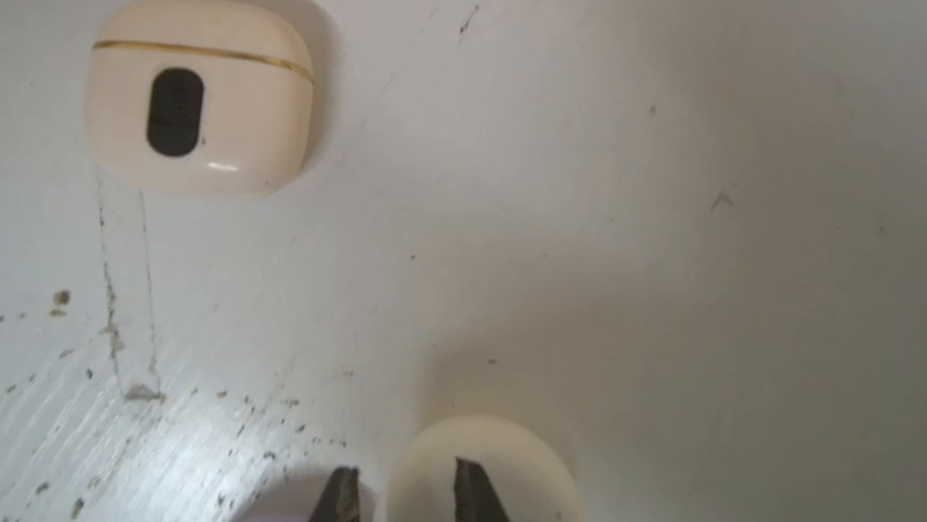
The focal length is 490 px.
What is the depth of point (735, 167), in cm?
13.0
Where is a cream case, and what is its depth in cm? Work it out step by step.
Location: (199, 95)
Opposite edges: (87, 83), (310, 111)
Size in pixels = √((310 − 87)² + (111 − 83)²) = 225 px
True size ≈ 5.2 cm
Distance = focal length × true size ÷ size in pixels = 490 × 5.2 ÷ 225 = 11.3 cm
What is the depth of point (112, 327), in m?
0.128
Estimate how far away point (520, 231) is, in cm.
12.9
